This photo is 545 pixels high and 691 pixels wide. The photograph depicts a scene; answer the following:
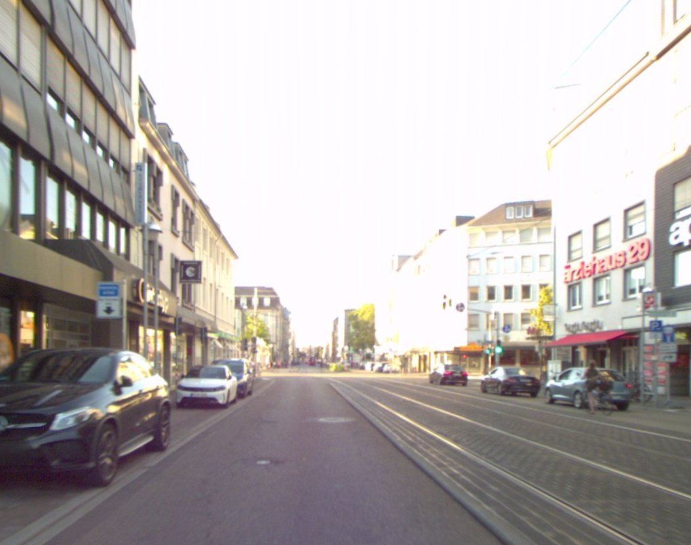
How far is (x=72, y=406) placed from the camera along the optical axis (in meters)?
6.69

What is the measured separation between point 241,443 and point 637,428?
9300mm

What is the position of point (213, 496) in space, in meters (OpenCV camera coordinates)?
(-1.65, 2.79, 6.97)

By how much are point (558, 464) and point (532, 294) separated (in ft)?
194

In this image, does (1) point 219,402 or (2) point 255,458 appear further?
(1) point 219,402

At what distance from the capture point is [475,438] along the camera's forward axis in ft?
39.5

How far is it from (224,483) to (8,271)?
5644 mm

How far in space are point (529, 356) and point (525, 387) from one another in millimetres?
49759

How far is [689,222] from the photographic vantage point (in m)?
27.0

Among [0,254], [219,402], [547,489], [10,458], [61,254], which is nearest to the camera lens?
[10,458]

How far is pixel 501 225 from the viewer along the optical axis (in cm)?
6728

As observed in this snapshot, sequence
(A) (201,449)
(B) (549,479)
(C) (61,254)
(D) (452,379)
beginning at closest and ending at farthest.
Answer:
(B) (549,479), (A) (201,449), (C) (61,254), (D) (452,379)

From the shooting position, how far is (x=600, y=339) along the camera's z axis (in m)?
31.3

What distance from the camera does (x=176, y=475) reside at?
27.2 ft

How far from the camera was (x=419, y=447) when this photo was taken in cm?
1058

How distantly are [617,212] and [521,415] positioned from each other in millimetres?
20064

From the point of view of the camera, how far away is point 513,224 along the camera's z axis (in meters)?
66.9

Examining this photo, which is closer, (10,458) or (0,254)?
(10,458)

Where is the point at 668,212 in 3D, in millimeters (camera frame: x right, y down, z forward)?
(14405, -2440, 28718)

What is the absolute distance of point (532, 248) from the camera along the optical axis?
6630 centimetres

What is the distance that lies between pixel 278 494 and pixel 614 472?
487cm

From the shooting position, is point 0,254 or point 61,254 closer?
point 0,254

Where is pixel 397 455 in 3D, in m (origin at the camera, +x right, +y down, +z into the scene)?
(0.86, 3.18, 10.03)
